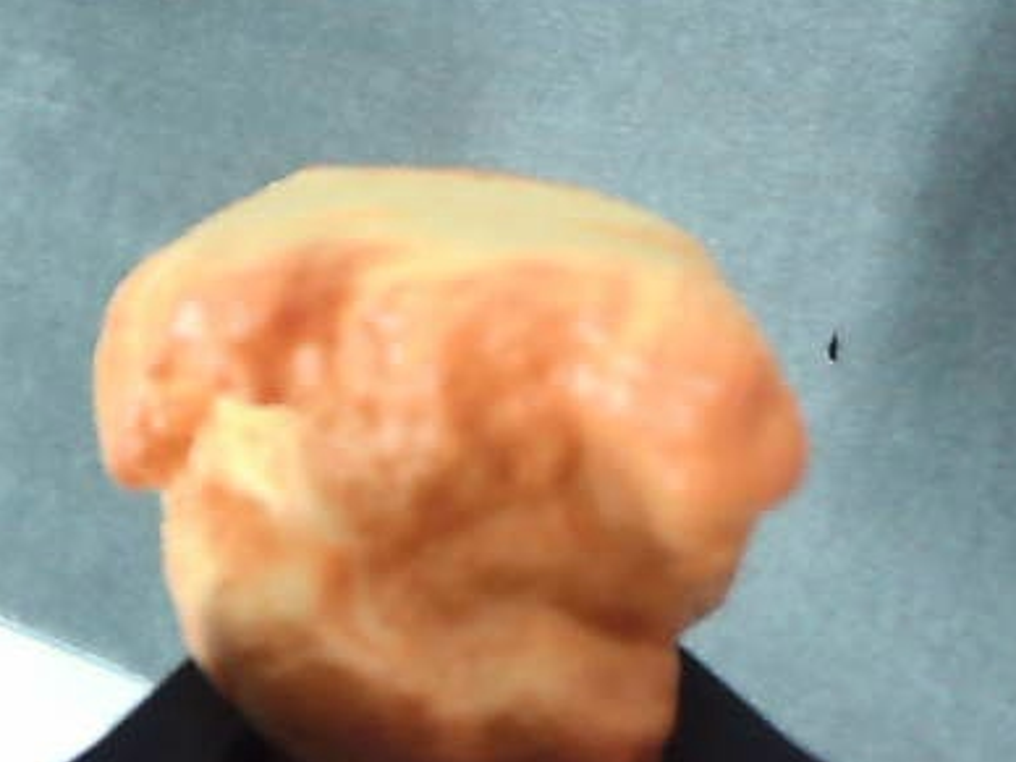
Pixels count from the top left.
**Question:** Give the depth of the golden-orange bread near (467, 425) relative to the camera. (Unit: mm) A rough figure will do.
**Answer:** 73 mm

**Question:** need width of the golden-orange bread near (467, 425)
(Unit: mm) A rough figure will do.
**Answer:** 46 mm

